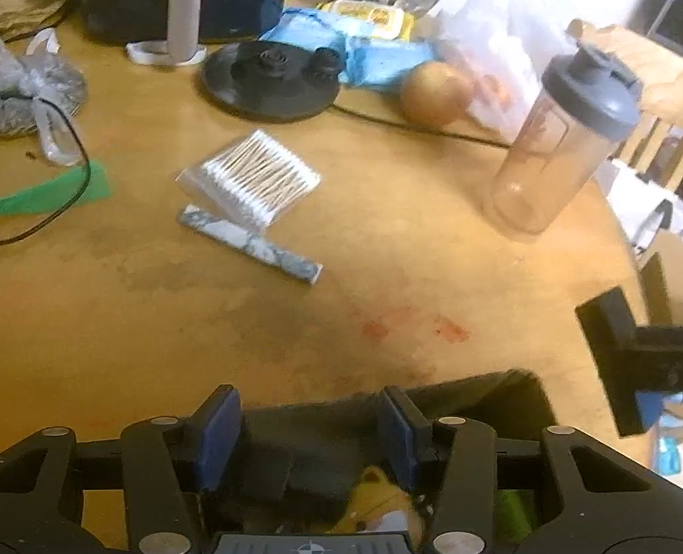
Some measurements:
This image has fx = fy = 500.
The dark container at (482, 393) and the surface at (574, 186) differ in depth, and the closer of them is the dark container at (482, 393).
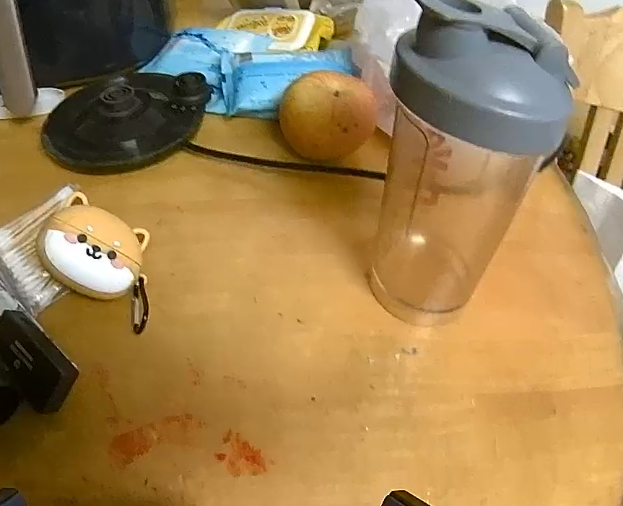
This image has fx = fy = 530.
The surface at (48, 210) and the surface at (474, 463) differ in depth, and the closer of them is the surface at (474, 463).
